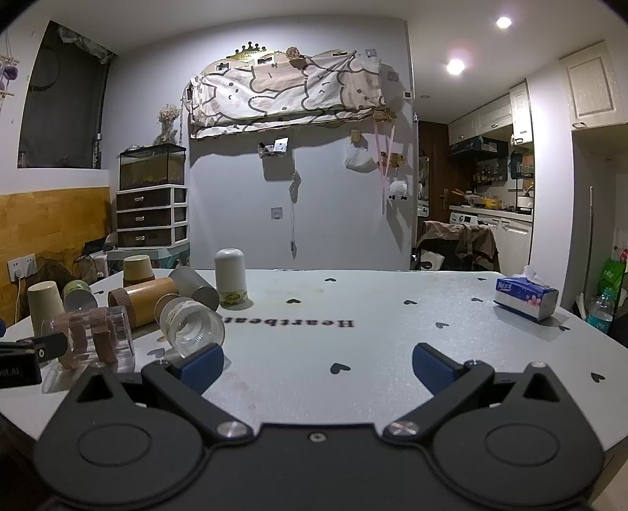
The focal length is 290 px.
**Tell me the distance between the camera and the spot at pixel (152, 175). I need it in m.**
Roughly 1.18 m.

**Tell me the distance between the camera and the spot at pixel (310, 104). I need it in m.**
Roughly 1.23 m.

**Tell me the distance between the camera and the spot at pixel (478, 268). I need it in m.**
Roughly 1.38 m.

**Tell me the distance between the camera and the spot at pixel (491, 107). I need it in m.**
Roughly 2.10 m.

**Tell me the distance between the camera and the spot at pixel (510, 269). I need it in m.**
Roughly 2.04 m.

